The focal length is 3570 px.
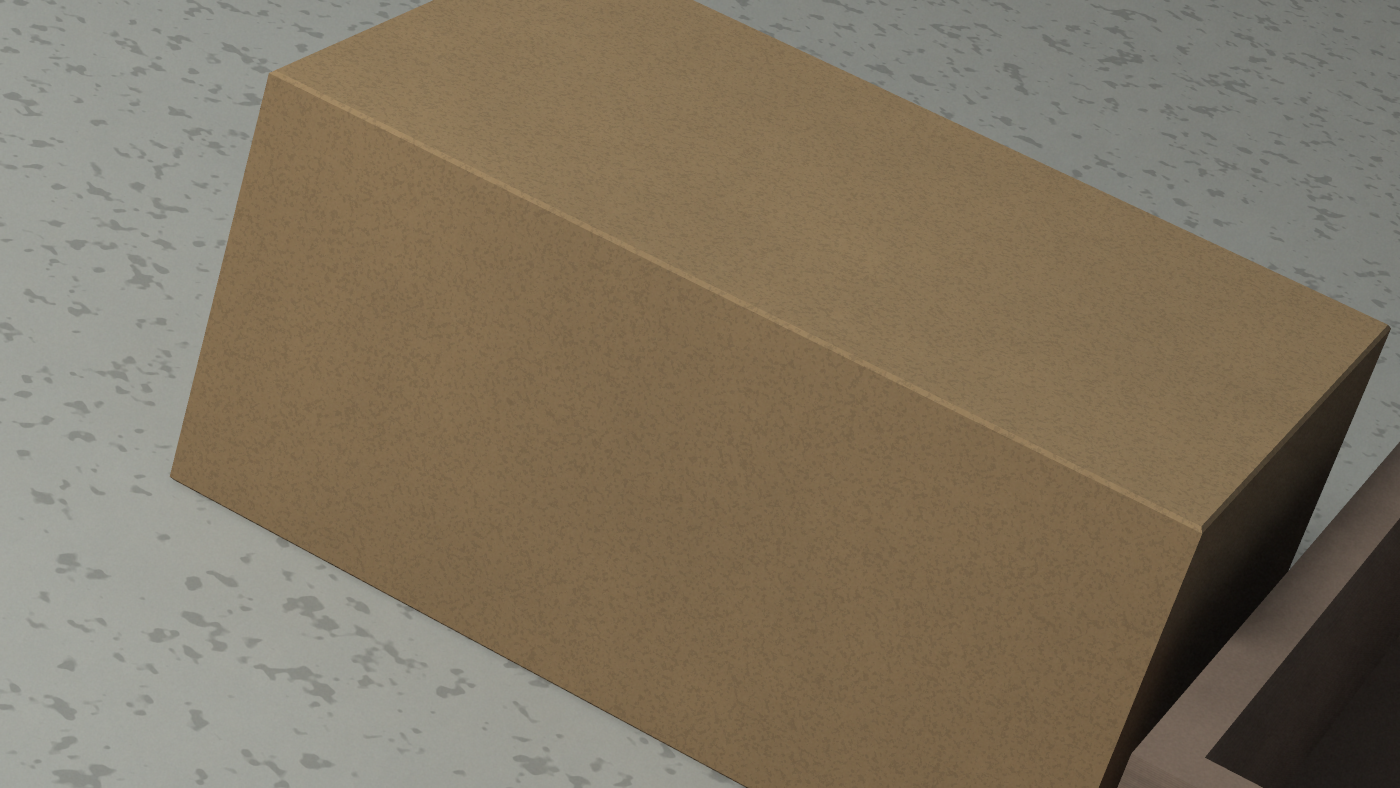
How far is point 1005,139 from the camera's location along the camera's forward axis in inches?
41.16

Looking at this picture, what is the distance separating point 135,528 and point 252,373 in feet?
0.131

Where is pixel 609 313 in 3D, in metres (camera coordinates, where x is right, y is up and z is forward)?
(-0.018, 0.016, 0.693)

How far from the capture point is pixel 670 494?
700mm

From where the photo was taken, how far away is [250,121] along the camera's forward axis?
0.915 meters

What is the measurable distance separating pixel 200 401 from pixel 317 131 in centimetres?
7.0

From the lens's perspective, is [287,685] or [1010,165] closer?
[287,685]

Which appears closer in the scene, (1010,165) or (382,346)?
(382,346)

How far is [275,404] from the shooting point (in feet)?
2.413

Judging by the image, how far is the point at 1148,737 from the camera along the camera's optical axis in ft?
2.056

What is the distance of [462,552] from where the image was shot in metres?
0.726

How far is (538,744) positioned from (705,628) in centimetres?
4.0

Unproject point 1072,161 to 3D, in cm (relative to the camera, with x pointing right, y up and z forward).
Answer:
(10.9, 6.8, 104.5)

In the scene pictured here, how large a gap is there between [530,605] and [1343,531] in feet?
0.539

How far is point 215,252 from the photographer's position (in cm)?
84.8

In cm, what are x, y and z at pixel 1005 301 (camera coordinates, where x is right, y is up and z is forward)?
(6.1, 1.8, 71.2)

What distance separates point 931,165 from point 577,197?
0.097m

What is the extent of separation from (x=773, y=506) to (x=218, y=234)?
0.219 m

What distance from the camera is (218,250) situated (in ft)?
2.787

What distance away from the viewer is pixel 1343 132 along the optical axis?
1128mm
